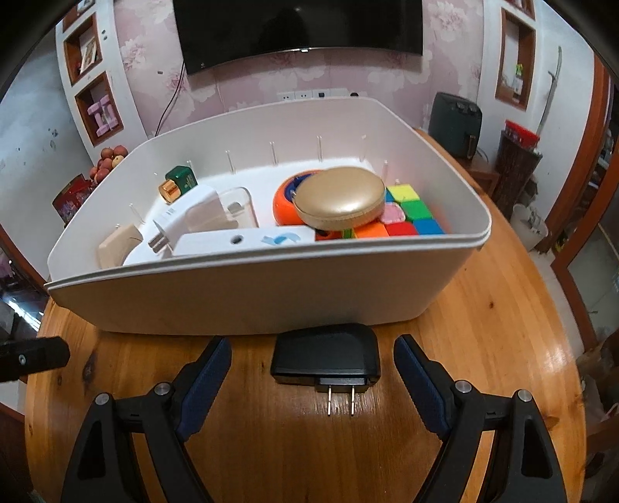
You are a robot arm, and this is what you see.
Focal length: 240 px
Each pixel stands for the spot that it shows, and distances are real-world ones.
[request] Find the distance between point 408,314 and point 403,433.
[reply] It comes to 72 mm.
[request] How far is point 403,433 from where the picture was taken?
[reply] Approximately 106 mm.
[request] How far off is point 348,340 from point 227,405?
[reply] My estimate is 84 mm.
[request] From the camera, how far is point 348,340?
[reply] Looks like 121 mm.
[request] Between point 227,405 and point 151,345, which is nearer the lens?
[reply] Point 227,405 is the nearer one.
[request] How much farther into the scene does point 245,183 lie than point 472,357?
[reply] About 134 mm further away.
